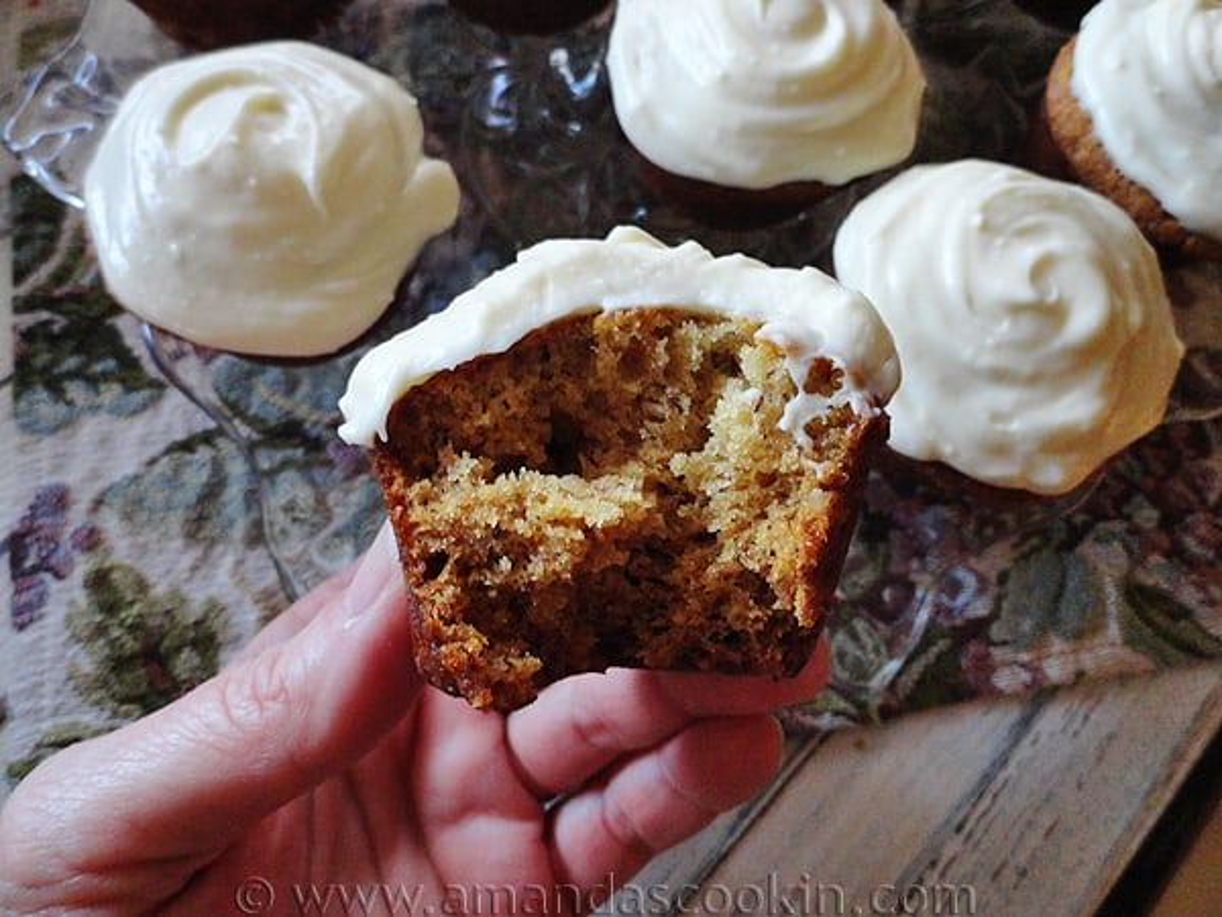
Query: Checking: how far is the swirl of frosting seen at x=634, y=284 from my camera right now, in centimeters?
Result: Estimated at 23.4 centimeters.
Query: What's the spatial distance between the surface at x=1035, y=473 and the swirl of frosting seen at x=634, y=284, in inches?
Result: ~4.2 inches
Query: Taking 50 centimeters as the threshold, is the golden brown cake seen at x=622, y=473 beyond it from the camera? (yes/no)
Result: no
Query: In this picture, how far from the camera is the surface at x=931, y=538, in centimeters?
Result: Its depth is about 33.6 centimeters.
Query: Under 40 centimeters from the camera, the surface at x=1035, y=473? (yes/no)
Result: yes
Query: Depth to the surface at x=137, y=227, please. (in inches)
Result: It's about 12.4 inches away.
